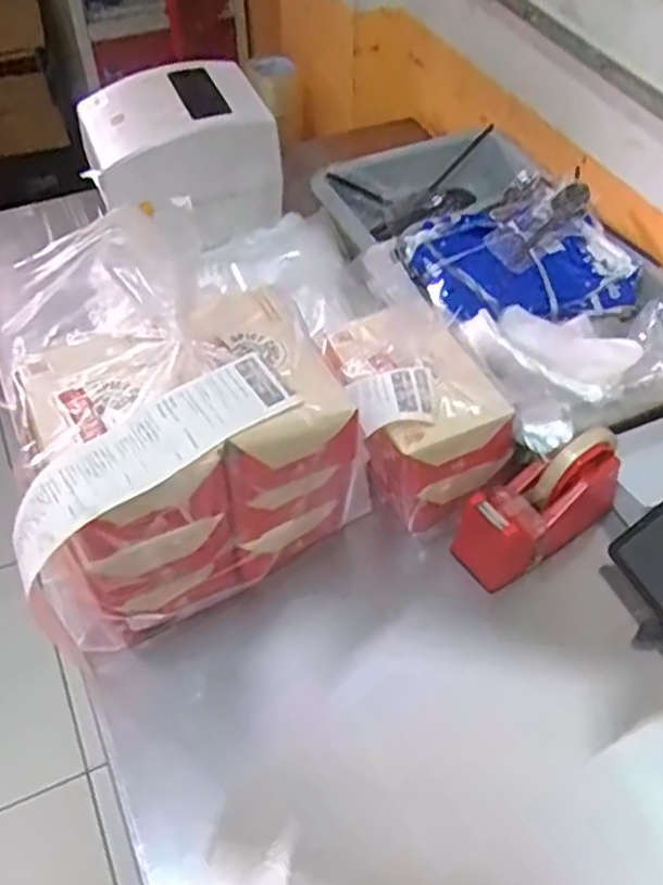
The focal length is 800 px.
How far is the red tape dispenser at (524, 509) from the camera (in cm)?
72.8
